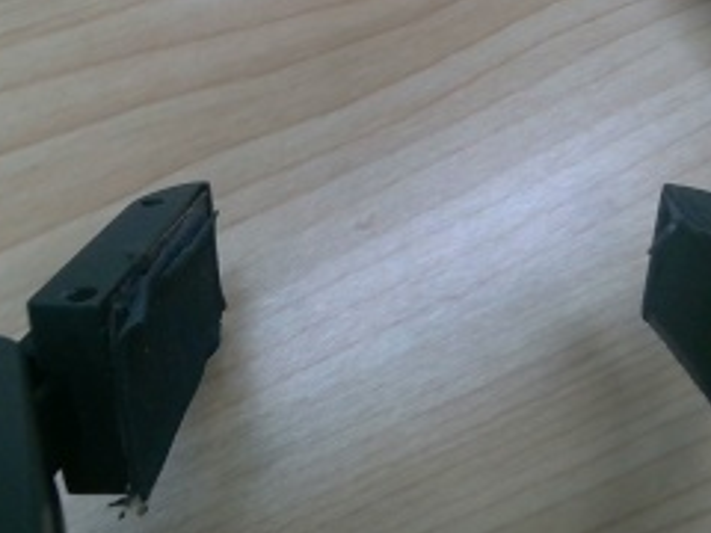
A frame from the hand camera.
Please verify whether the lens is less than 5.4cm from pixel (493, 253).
no
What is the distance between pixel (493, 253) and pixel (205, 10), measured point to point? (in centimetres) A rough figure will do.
approximately 8cm
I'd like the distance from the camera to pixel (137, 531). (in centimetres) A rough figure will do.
approximately 11cm
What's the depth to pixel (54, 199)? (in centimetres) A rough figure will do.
approximately 12cm
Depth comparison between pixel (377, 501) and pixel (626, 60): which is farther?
pixel (626, 60)
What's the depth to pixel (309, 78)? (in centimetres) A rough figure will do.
approximately 13cm
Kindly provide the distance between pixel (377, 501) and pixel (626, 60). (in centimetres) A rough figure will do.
approximately 11cm
